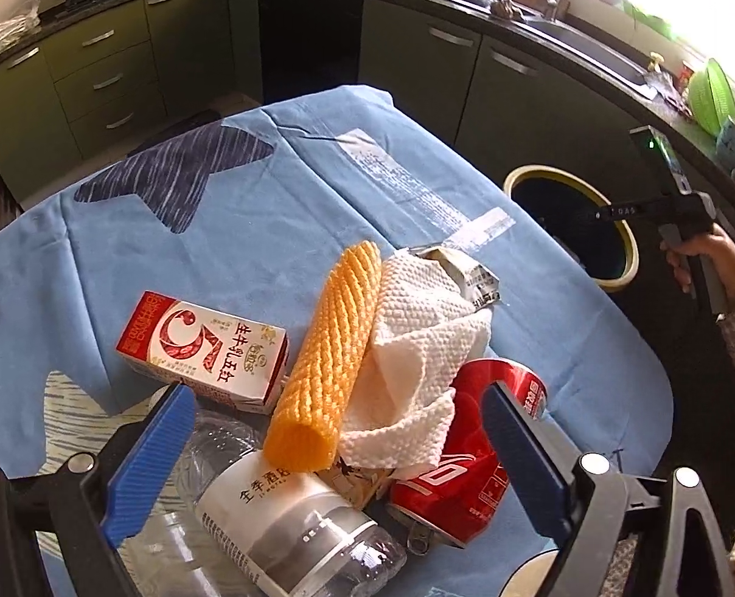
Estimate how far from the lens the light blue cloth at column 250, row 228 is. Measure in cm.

The depth is 32.3 cm.

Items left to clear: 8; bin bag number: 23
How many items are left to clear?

There are 8 items left to clear.

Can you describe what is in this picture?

A gripper reaches over a blue-covered table in a kitchen, where a drink carton, an orange foam net, a white textured cloth or towel, a red can and a clear plastic bottle lie together.

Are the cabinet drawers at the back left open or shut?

Shut

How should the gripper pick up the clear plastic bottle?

Grip it gently around its body, since the thin plastic can buckle if squeezed hard.

